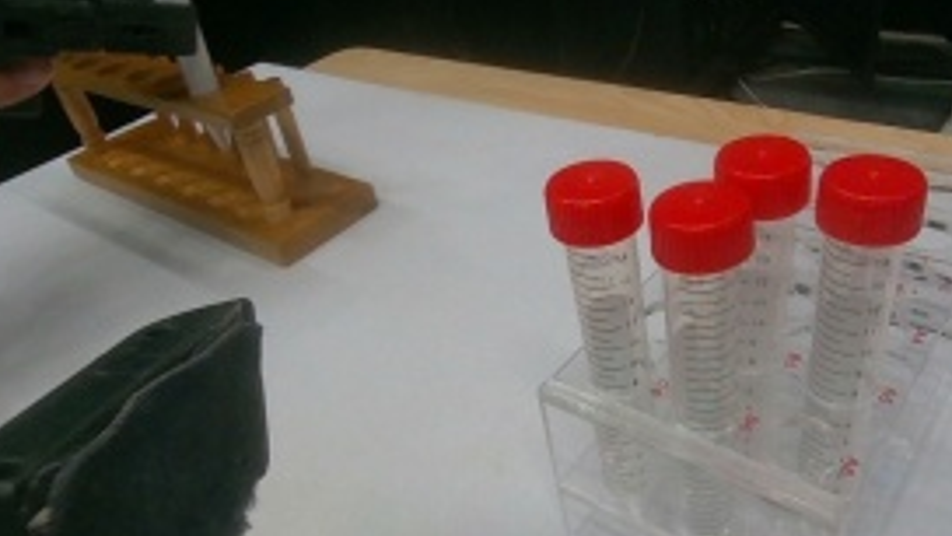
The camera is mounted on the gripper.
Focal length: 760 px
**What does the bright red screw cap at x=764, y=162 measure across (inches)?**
0.7in

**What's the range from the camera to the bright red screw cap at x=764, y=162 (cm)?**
16.3cm

